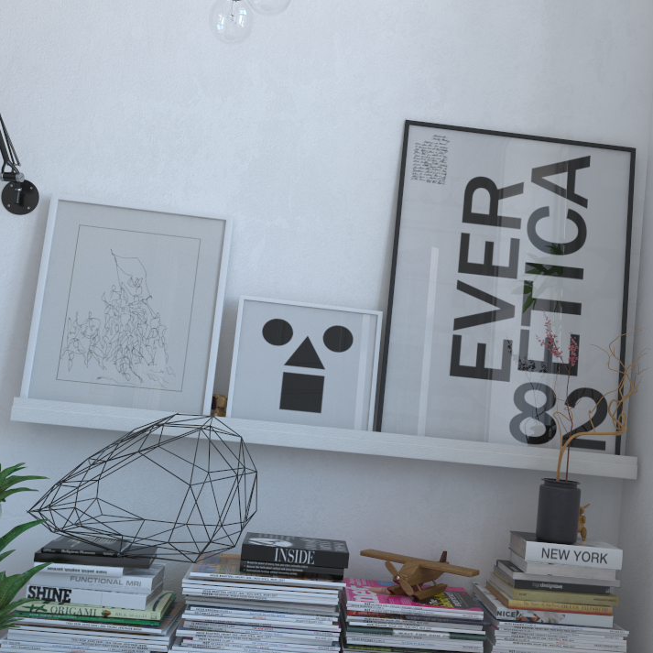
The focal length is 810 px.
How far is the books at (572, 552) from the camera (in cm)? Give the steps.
Edges: (510, 544), (622, 559)
True span ≈ 27.1 cm
Span in pixels = √((622 - 510)² + (559 - 544)²) = 113 px
Distance from the camera = focal length · true span / span in pixels = 810 · 27.1 / 113 = 194.3 cm
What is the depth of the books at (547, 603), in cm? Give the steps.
Edges: (490, 593), (611, 610)
True span ≈ 29.4 cm
Span in pixels = √((611 - 490)² + (610 - 593)²) = 122 px
Distance from the camera = focal length · true span / span in pixels = 810 · 29.4 / 122 = 195.2 cm
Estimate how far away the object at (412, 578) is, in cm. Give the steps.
Edges: (360, 551), (478, 574)
True span ≈ 28.8 cm
Span in pixels = √((478 - 360)² + (574 - 551)²) = 120 px
Distance from the camera = focal length · true span / span in pixels = 810 · 28.8 / 120 = 194.4 cm
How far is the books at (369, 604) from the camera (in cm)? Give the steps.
Edges: (343, 604), (401, 605)
True span ≈ 13.3 cm
Span in pixels = √((401 - 343)² + (605 - 604)²) = 58 px
Distance from the camera = focal length · true span / span in pixels = 810 · 13.3 / 58 = 185.7 cm
